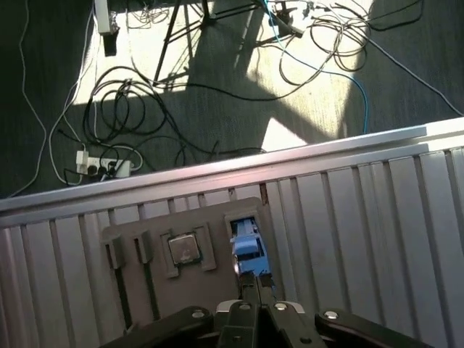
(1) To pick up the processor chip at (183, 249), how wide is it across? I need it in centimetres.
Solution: 3.4 centimetres
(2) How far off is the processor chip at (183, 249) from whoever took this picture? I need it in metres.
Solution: 0.347 metres
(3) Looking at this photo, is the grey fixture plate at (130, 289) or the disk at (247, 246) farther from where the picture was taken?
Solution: The grey fixture plate
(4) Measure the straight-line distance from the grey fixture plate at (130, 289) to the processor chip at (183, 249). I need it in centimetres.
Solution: 8.8 centimetres
